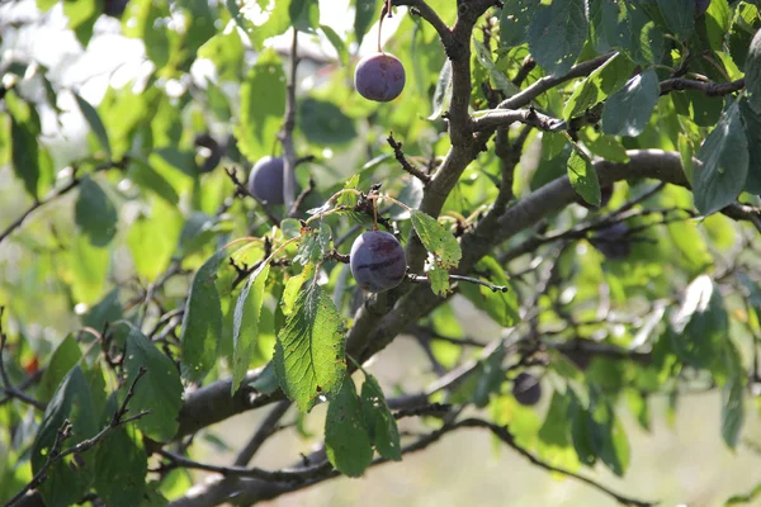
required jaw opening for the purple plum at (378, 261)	3.0 cm.
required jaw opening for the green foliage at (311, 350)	3.3 cm.
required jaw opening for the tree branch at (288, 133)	0.7 cm.
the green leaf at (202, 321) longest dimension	7.4 cm.
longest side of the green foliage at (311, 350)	6.2 cm.
